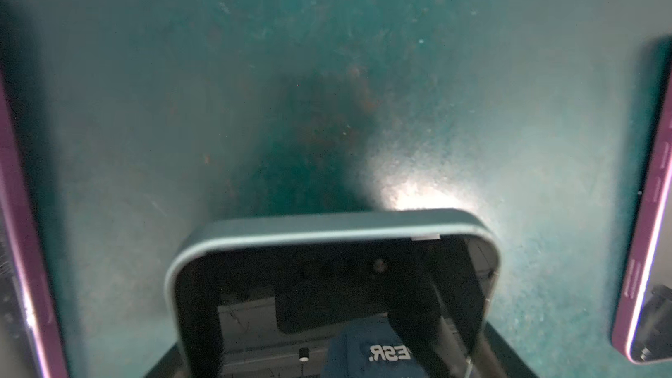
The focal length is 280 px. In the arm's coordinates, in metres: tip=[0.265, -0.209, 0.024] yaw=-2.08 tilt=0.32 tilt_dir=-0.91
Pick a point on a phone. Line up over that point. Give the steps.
Phone: at (655, 334)
Where the gripper would land: (321, 275)
Gap right in the image: about 0.163 m
Gap up in the image: about -0.038 m
Image right, in the arm's axes = (cos(yaw), sin(yaw)) = (cos(-2.08), sin(-2.08)) = (-0.487, -0.873)
Image up, in the arm's axes = (-sin(yaw), cos(yaw)) = (0.873, -0.487)
Move = gap right * image right + gap up * image up = 0.163 * (-0.487, -0.873) + (-0.038) * (0.873, -0.487) = (-0.113, -0.124) m
Goal = tip + move = (0.265, -0.209) + (-0.113, -0.124) = (0.152, -0.333) m
Length of the move = sqrt((-0.113)^2 + (-0.124)^2) = 0.168 m
Lined up before moving (within 0.02 m)? 0.168 >= 0.02, so no
